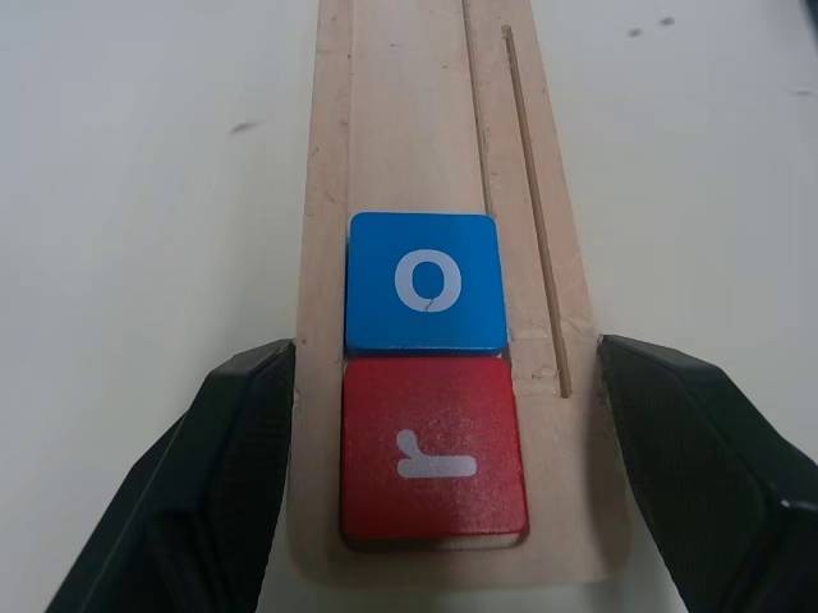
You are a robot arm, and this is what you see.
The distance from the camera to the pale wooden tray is 12.8 cm.
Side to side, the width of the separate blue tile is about 3.1 cm.
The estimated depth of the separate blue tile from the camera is 10.1 cm.
